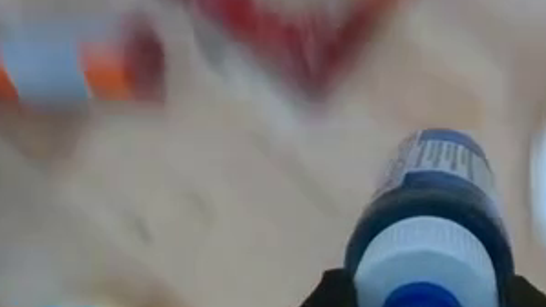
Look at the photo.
Estimate the distance between the camera and the blue bottle near x=422, y=291.
Answer:
roughly 93 millimeters
Point x=473, y=174: less than 60 millimeters from camera?
Answer:
nope
Calculate the distance from the blue bottle near x=422, y=291 to point x=88, y=79.
Answer:
roughly 214 millimeters
Which has the lower depth value, point x=433, y=176 or point x=168, y=88?
Answer:
point x=433, y=176
Camera distance of point x=156, y=154?
Answer:
roughly 301 millimeters
